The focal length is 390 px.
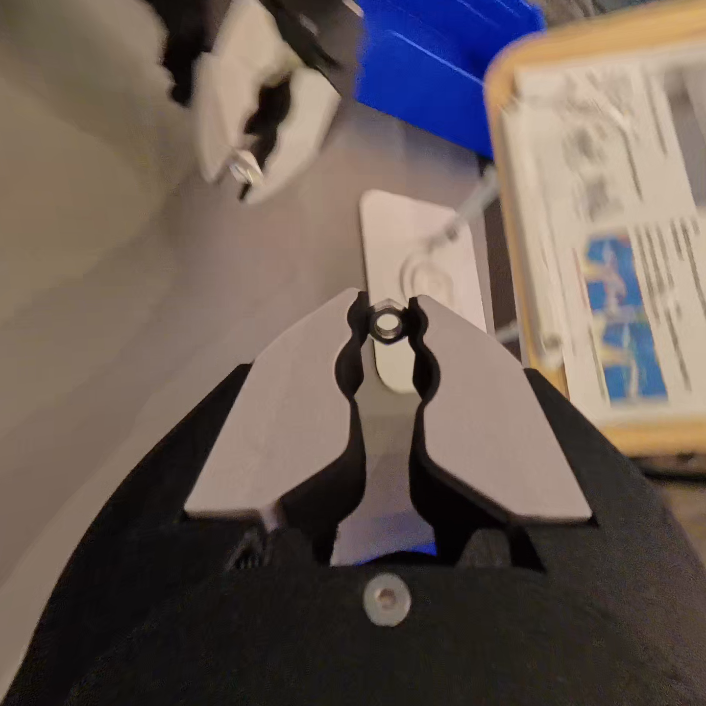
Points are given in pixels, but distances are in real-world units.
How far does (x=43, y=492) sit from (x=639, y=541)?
12.36 inches

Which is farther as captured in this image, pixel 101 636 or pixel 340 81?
pixel 340 81

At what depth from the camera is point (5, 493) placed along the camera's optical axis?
258mm

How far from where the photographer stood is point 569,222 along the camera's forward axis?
10.94 inches

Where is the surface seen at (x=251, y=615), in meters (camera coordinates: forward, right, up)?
(0.053, -0.012, -0.032)

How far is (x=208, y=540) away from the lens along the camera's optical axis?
2.56 inches

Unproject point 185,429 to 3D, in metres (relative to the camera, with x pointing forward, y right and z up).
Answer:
(0.083, -0.032, -0.014)

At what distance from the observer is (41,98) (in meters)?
0.29

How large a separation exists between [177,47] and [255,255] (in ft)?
0.55

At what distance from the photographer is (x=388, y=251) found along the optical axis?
1.393 feet

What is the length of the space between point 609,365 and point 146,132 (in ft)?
1.31

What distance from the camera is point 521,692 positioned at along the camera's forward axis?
4.5 cm

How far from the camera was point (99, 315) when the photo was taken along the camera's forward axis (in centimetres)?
29.2

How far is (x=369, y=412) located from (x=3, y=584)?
0.26 metres

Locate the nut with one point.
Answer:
[387,327]

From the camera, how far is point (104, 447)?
0.28 m
